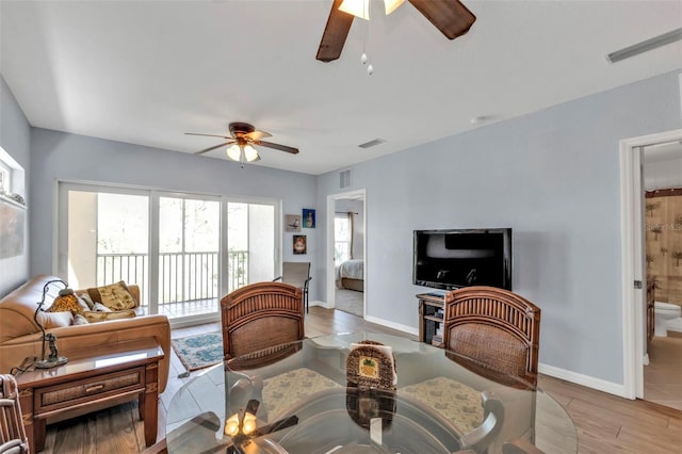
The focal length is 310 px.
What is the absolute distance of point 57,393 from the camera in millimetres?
1737

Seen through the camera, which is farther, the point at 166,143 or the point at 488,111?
the point at 166,143

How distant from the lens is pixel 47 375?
67.6 inches

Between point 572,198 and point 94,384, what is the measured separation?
13.0 ft

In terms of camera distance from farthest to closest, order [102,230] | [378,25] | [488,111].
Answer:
1. [102,230]
2. [488,111]
3. [378,25]

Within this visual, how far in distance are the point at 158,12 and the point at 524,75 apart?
2579mm

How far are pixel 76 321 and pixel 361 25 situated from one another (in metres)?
2.99

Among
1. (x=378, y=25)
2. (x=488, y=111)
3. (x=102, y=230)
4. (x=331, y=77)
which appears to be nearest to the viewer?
(x=378, y=25)

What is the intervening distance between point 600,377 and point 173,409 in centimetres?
333

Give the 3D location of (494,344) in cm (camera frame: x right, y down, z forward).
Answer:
(89, 68, 177)

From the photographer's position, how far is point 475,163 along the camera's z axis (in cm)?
364

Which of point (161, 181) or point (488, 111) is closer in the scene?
point (488, 111)

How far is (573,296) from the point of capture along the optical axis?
284 cm

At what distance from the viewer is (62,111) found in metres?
3.12

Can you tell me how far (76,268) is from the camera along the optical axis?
12.9ft

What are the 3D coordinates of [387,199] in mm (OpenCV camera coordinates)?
(709, -416, 4703)

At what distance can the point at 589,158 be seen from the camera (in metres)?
2.78

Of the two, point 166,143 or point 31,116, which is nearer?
point 31,116

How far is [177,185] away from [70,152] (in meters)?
1.24

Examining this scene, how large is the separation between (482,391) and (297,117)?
2.89 metres

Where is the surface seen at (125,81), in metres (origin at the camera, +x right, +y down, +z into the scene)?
(-1.77, -1.19, 2.52)

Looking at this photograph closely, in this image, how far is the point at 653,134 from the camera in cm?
246

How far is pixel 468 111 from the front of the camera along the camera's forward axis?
3.12 m
